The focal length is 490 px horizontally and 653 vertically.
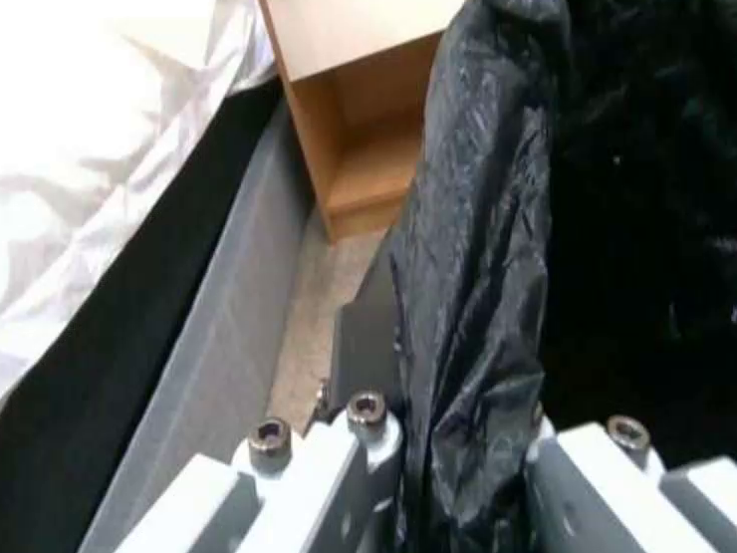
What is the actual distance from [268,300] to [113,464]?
0.369 m

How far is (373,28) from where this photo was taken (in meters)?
0.836

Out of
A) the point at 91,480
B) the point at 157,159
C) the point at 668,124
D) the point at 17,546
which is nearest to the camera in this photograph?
the point at 668,124

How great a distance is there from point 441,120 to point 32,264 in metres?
0.416

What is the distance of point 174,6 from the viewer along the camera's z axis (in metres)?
0.562

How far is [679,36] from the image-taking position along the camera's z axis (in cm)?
14.5

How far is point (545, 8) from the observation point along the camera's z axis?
0.375ft

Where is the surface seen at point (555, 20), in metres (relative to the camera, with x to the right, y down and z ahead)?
(0.044, -0.045, 0.115)

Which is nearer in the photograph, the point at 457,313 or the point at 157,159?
the point at 457,313

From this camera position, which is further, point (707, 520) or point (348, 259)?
point (348, 259)

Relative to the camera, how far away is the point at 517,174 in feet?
0.354

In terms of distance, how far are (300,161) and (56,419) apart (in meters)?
0.721

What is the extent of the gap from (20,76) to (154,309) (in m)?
0.266

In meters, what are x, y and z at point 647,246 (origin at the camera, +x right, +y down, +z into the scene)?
(0.106, -0.008, 0.184)

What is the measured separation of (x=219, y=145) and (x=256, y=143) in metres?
0.152

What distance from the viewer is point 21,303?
392 millimetres

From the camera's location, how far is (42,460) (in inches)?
17.78

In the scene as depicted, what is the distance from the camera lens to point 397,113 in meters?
1.201

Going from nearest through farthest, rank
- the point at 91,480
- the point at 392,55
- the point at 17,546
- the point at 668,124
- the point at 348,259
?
the point at 668,124, the point at 17,546, the point at 91,480, the point at 348,259, the point at 392,55

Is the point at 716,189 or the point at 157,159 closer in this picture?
the point at 716,189

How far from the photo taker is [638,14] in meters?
0.140

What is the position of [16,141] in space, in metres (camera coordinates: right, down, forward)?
(-0.291, -0.083, 0.399)

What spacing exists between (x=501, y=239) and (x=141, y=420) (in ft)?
1.880
